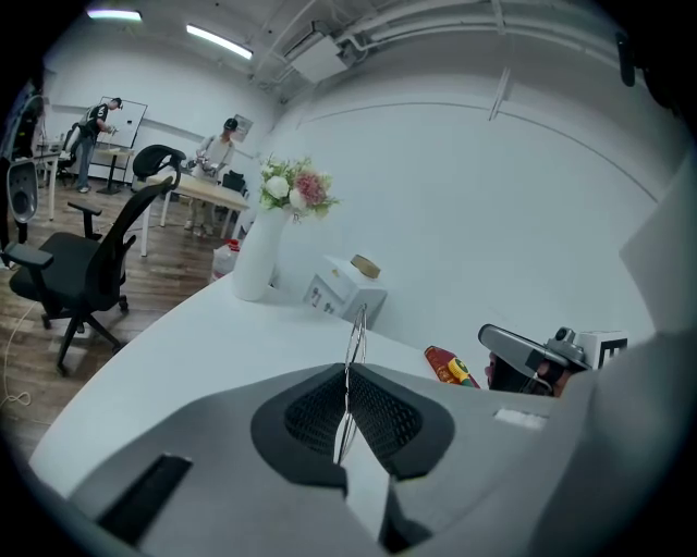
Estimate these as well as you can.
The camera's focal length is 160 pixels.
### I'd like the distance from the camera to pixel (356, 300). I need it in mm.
Pixel (356, 300) sits about 725 mm away.

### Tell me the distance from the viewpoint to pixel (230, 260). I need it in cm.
The depth is 117.7 cm.

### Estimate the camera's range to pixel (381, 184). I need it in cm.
The camera is 101.1 cm from pixel (381, 184).

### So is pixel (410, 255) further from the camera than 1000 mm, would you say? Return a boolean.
False

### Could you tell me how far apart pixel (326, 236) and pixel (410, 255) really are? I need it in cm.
About 70.3 cm, straight-line.

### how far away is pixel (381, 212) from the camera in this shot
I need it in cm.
It's 99.2 cm away.

